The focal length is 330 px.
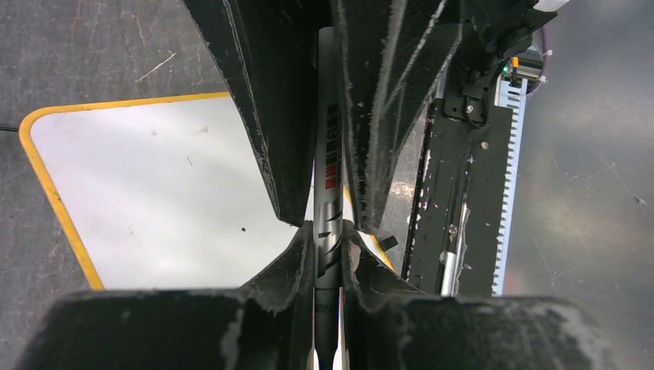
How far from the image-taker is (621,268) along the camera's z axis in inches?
17.49

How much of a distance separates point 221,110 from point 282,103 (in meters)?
0.282

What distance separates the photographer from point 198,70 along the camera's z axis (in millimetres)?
469

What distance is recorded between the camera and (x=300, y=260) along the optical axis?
9.9 cm

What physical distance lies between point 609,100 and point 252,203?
20.72 inches

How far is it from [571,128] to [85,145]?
1.898ft

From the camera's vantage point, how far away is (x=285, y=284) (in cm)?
8.1

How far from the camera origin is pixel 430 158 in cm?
46.1

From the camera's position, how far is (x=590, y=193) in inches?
18.06

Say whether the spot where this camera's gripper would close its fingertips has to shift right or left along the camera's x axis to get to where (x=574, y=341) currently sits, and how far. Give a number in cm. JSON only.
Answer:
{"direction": "right", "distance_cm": 2.5}

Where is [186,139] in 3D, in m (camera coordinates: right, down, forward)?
(-0.138, -0.045, 0.315)

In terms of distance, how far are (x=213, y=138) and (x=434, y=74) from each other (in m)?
0.281

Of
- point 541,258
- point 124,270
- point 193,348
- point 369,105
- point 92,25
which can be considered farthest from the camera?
point 92,25

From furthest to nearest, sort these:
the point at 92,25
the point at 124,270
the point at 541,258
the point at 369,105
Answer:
1. the point at 92,25
2. the point at 541,258
3. the point at 124,270
4. the point at 369,105

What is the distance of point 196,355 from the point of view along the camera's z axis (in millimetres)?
31

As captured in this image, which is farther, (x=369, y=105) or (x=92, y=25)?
(x=92, y=25)

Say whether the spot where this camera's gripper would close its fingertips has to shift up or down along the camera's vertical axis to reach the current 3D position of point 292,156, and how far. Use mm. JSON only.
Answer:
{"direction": "up", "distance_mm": 28}

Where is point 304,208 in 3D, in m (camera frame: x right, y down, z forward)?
(-0.010, 0.008, 0.115)

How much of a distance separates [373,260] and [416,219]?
0.366 meters

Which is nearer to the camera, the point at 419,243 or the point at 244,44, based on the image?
the point at 244,44

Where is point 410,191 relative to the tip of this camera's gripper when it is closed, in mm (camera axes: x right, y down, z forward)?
(109, -11, 305)

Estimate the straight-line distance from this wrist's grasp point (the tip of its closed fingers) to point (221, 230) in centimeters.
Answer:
17.1

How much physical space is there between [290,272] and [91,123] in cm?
26.8

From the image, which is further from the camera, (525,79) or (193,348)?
(525,79)

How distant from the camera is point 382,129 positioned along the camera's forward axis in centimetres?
8.6

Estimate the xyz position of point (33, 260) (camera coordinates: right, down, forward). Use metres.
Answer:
(-0.384, 0.095, 0.424)

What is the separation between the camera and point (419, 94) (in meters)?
0.094
